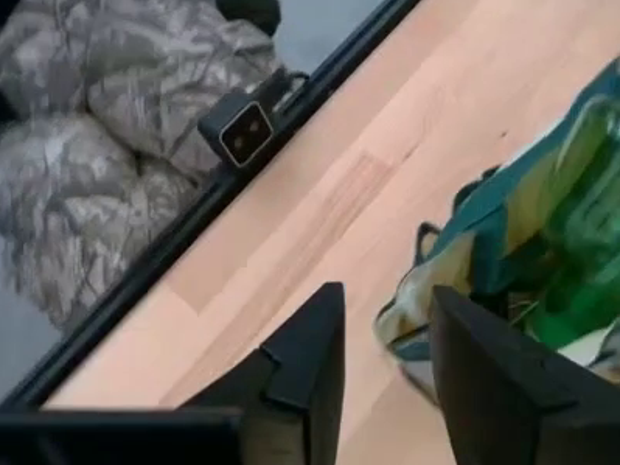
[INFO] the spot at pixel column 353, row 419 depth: 0.32 meters
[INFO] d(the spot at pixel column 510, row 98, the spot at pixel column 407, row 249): 0.15 meters
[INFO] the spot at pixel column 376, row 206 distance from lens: 0.38 meters
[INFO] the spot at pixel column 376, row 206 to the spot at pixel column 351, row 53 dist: 0.15 meters
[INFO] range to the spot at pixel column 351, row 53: 0.44 meters
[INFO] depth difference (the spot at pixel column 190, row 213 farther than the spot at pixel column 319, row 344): 0.34 meters
